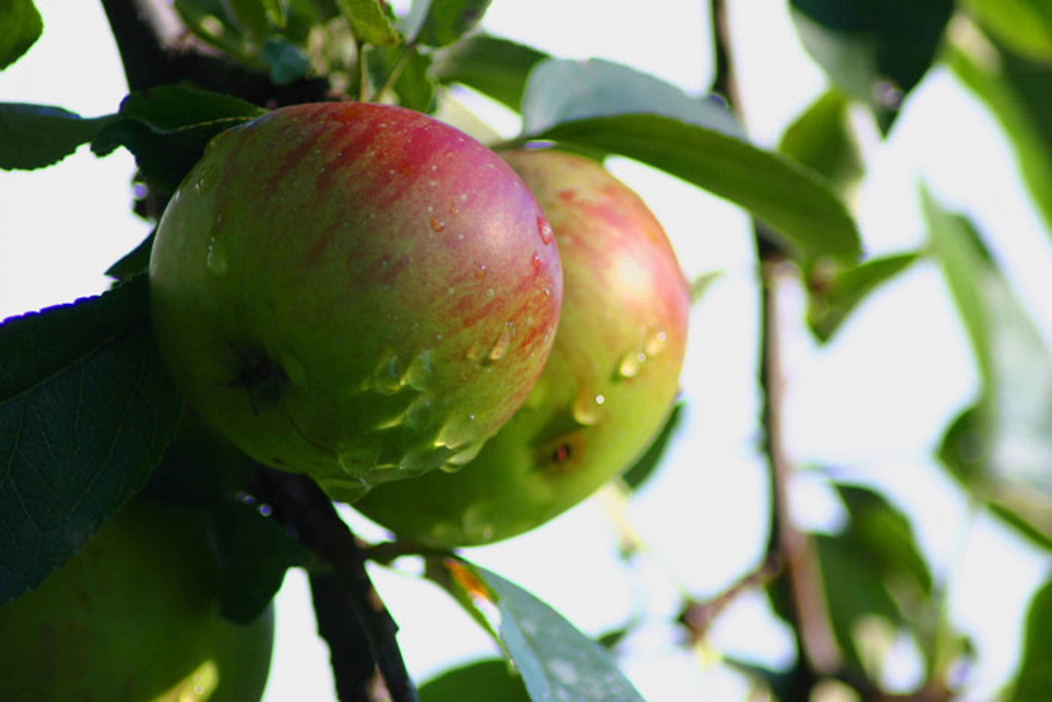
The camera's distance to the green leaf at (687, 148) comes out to 0.371 metres.
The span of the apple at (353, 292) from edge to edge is 0.067 metres.
